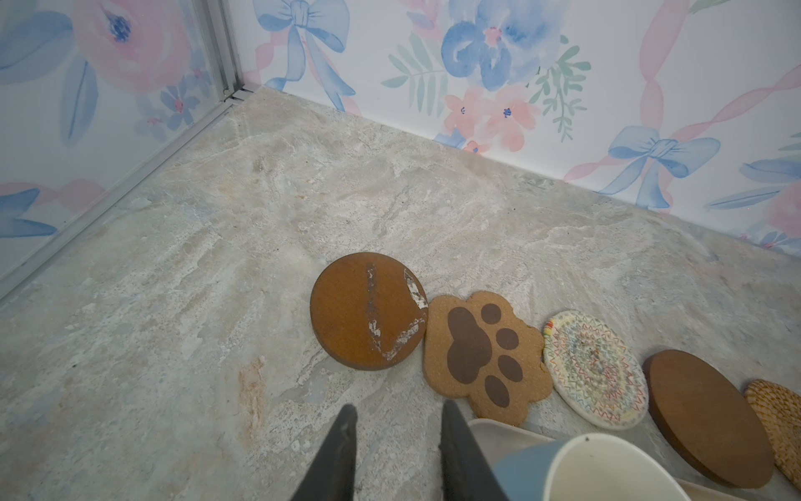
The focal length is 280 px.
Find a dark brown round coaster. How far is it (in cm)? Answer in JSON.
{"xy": [368, 303], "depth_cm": 25.9}
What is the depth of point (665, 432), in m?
0.251
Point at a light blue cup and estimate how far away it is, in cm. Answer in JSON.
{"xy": [590, 466], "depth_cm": 15.0}
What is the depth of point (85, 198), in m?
0.321
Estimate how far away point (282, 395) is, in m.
0.215
